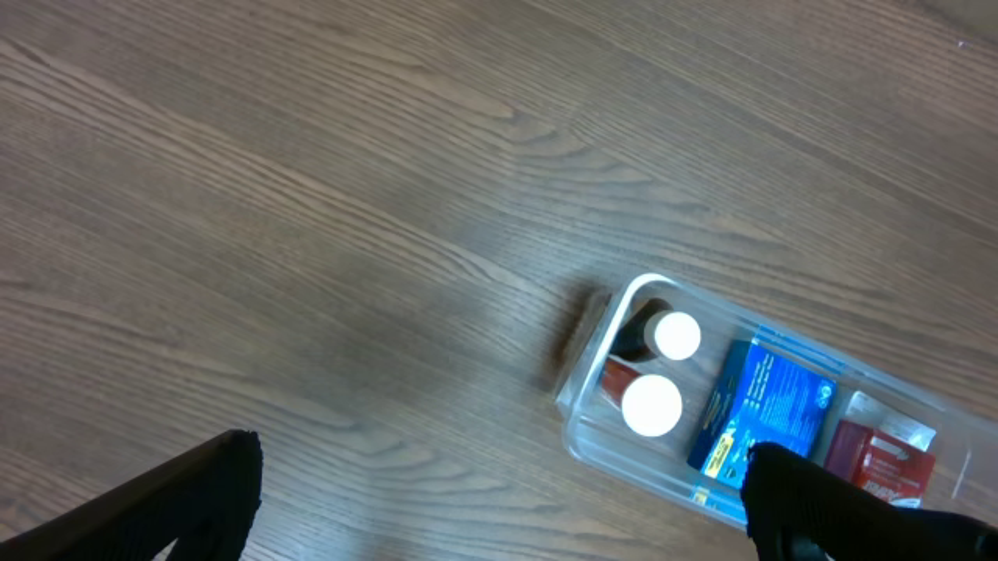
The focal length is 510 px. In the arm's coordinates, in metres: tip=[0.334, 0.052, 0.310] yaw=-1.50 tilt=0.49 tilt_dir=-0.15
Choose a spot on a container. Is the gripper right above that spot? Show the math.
Container: pixel (580, 388)
Going straight down, the gripper lands at: (454, 330)
Error right in the image ~ 0.078 m
Error up in the image ~ -0.030 m
Image right, in the arm's axes = (cos(yaw), sin(yaw)) = (cos(-1.50), sin(-1.50)) = (0.071, -0.997)
Image up, in the arm's axes = (-sin(yaw), cos(yaw)) = (0.997, 0.071)
Move = error right * image right + error up * image up = 0.078 * (0.071, -0.997) + (-0.030) * (0.997, 0.071) = (-0.024, -0.080) m
New position = tip + move = (0.334, 0.052) + (-0.024, -0.080) = (0.310, -0.028) m
Length of the move = sqrt((-0.024)**2 + (-0.080)**2) = 0.084 m
Lined up (within 0.02 m)? 0.084 >= 0.02, so no
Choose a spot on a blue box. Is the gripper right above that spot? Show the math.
Blue box: pixel (766, 396)
Going straight down, the gripper lands at: (454, 330)
Error right in the image ~ 0.243 m
Error up in the image ~ -0.048 m
Image right, in the arm's axes = (cos(yaw), sin(yaw)) = (cos(-1.50), sin(-1.50)) = (0.071, -0.997)
Image up, in the arm's axes = (-sin(yaw), cos(yaw)) = (0.997, 0.071)
Move = error right * image right + error up * image up = 0.243 * (0.071, -0.997) + (-0.048) * (0.997, 0.071) = (-0.031, -0.246) m
New position = tip + move = (0.334, 0.052) + (-0.031, -0.246) = (0.303, -0.194) m
Length of the move = sqrt((-0.031)**2 + (-0.246)**2) = 0.248 m
Lined up (within 0.02 m)? 0.248 >= 0.02, so no
